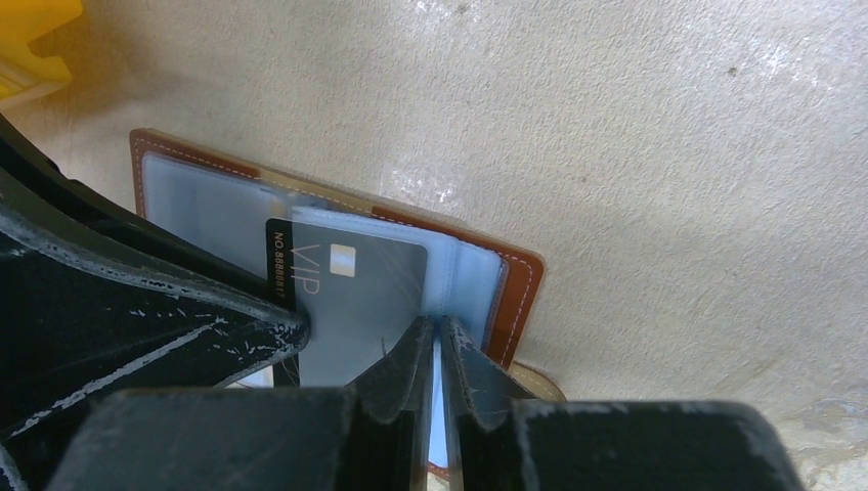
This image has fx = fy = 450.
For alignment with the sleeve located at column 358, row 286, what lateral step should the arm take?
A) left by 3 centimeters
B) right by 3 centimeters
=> A
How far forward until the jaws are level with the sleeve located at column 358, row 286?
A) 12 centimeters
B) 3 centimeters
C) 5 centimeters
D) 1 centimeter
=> D
